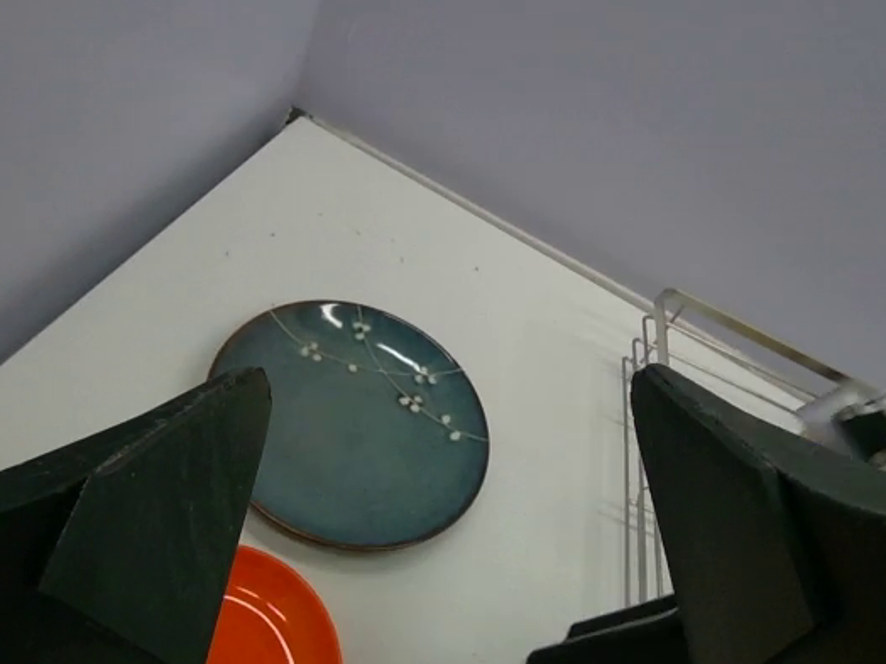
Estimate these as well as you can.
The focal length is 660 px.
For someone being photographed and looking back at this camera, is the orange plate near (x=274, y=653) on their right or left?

Right

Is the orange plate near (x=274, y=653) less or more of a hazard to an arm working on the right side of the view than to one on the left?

Less

